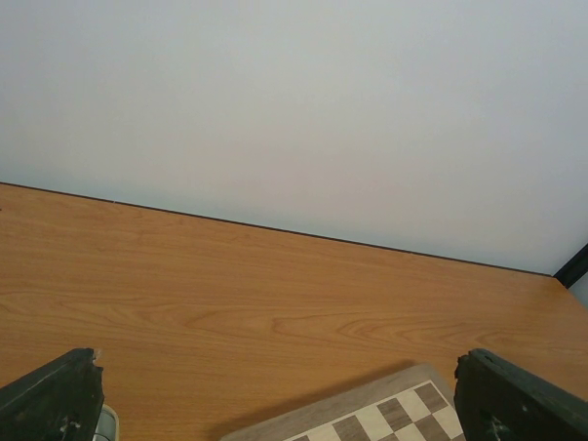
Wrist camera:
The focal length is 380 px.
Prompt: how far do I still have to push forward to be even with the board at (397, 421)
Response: 205 mm

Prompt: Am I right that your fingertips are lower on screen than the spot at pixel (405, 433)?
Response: No

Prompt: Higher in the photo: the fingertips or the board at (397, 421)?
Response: The fingertips

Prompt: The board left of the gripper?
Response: No

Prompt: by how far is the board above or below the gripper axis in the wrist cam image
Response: Down 268 mm

